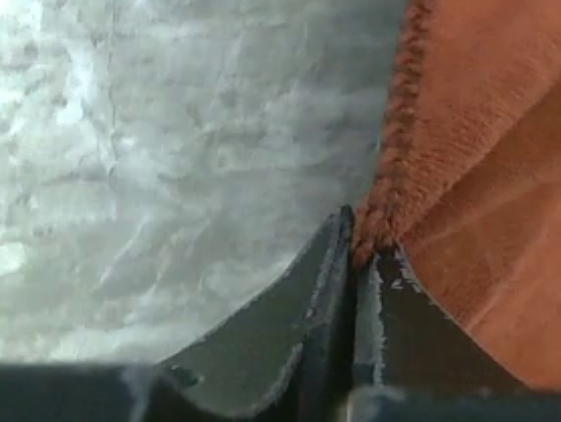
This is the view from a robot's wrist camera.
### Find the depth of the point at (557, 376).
27.3 cm

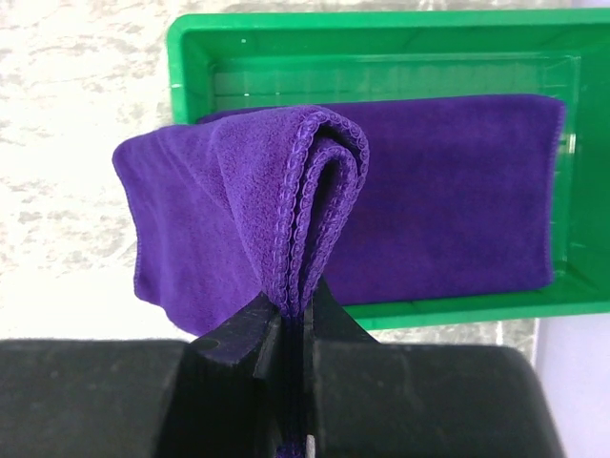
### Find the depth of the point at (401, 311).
31.3 cm

